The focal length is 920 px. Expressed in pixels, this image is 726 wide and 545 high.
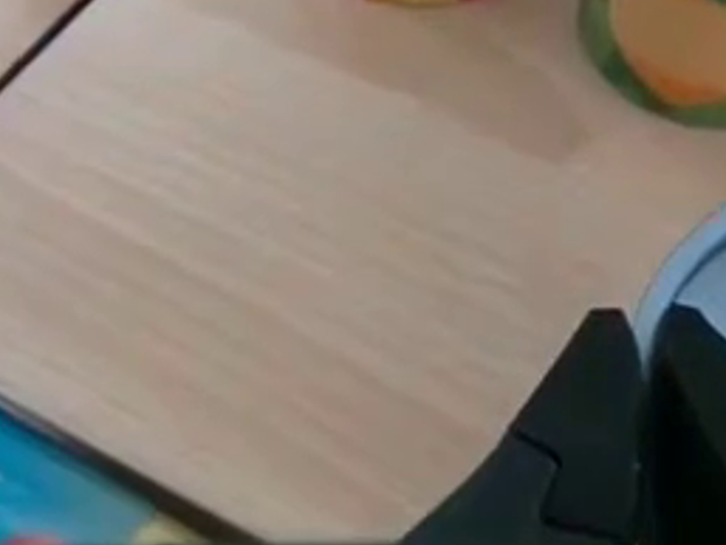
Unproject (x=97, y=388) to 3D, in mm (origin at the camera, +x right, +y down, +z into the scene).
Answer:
(-47, 21, 184)

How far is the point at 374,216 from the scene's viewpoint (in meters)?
0.19

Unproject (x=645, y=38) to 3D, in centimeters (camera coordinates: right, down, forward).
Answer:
(5.7, -4.8, 18.0)

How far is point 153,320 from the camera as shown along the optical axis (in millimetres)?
189

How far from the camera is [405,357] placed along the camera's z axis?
18.0 cm

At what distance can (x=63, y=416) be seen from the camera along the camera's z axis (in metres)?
0.18

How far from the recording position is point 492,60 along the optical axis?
0.21 metres

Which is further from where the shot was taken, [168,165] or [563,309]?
[168,165]

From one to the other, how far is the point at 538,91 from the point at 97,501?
4.66 inches

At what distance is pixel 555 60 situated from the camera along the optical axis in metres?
0.21

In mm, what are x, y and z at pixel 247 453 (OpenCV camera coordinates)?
(-19, 32, 176)

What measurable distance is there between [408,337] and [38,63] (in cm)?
10.5

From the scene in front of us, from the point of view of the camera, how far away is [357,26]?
21.6 centimetres

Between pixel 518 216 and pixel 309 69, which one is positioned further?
pixel 309 69

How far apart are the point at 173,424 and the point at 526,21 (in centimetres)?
11.6

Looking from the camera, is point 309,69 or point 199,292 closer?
point 199,292

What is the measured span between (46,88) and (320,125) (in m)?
0.06

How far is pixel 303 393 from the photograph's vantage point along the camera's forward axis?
17.9 cm

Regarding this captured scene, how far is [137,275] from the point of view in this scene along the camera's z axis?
19.4cm

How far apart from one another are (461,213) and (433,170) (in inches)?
0.46

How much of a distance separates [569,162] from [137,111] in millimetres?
93
